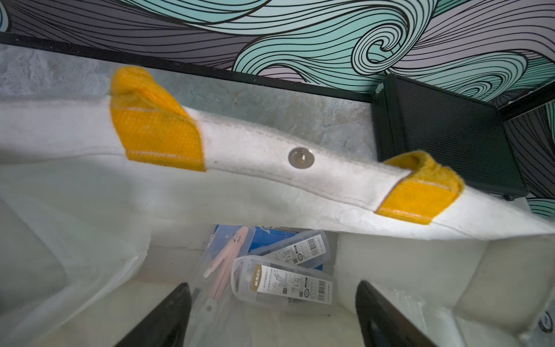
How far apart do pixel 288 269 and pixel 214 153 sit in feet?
0.566

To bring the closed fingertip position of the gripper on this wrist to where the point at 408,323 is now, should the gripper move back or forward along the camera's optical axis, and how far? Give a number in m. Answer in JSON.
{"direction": "back", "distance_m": 0.029}

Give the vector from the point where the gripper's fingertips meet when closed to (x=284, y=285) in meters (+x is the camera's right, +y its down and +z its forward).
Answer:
(0.011, 0.062, 0.120)

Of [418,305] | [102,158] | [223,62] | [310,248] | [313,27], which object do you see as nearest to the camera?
[102,158]

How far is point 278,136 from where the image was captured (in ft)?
0.335

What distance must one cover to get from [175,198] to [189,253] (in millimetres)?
151

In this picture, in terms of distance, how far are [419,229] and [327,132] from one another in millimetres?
270

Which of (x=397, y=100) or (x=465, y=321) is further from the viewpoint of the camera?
(x=397, y=100)

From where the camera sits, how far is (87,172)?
0.104m

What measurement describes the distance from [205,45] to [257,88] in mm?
107

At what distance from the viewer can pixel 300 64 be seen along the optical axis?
0.380 meters

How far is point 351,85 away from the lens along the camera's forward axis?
0.435 metres

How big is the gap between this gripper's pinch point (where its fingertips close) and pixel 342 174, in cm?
6.5

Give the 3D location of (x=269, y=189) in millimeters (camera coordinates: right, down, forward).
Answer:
(-3, 7, 121)

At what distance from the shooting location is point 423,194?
11.0 centimetres

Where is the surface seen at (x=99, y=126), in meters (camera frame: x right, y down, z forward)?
(-0.080, -0.022, 0.089)

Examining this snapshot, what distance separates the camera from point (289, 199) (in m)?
0.125

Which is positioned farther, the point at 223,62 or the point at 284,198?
the point at 223,62

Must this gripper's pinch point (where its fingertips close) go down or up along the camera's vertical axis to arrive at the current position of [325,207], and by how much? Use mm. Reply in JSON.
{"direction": "up", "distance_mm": 32}

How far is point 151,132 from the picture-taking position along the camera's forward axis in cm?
9.3

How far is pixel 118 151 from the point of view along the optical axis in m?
0.098

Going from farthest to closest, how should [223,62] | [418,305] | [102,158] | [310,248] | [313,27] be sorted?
[223,62] → [313,27] → [310,248] → [418,305] → [102,158]

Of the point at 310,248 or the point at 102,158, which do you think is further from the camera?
the point at 310,248

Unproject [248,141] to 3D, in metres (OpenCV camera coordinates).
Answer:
(-0.014, -0.018, 0.103)

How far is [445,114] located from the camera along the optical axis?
15.11 inches

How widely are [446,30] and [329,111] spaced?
0.760ft

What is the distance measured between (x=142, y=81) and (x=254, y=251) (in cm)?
20.7
